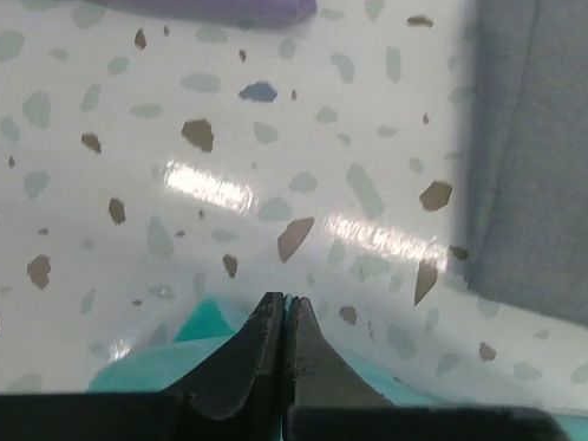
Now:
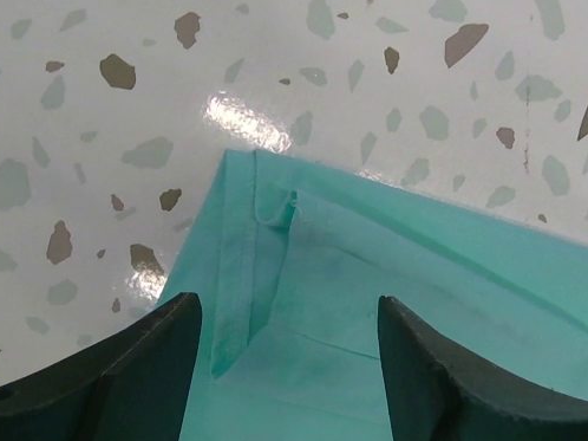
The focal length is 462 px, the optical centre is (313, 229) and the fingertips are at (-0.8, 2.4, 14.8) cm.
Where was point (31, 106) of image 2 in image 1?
out of view
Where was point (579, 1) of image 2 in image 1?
[392, 182]
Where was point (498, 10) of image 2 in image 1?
[320, 202]
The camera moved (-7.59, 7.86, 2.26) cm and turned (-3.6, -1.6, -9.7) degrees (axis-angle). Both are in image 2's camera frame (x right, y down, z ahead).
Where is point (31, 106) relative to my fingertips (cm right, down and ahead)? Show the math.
Same point in image 1: out of view, so can't triangulate
Estimated depth ≈ 21.8 cm
Right of the camera ≈ -13.5 cm
Down from the camera ≈ -5.9 cm
From the fingertips = (right, down, depth) - fingertips = (-13.5, -5.9, 21.8) - (-0.8, 2.4, 14.8) = (-12.7, -8.3, 7.0) cm
Would closing now pinch that exact spot? no
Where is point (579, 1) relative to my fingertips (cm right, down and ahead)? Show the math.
Same point in image 1: (392, 182)
Lens distortion: small
Corrected for the turn = (392, 182) rotated by (3.6, 1.6, 9.7) degrees = (415, 168)
Parallax in y = 168 - 1 = 167 px
Pixels from centre = 168 - 229 = -61 px
Depth = (focal length · move down - pixels from centre · move ahead) / parallax = (462 · 7.86 - (-61) · 2.26) / 167 = (3631.32 - (-137.86)) / 167 = 3769.18 / 167 = 22.6 cm
Right of the camera ≈ 13.2 cm
Down from the camera ≈ -11.3 cm
From the fingertips = (right, down, depth) - fingertips = (13.2, -11.3, 22.6) - (-0.8, 2.4, 14.8) = (14.0, -13.7, 7.8) cm
Would closing now pinch that exact spot? no
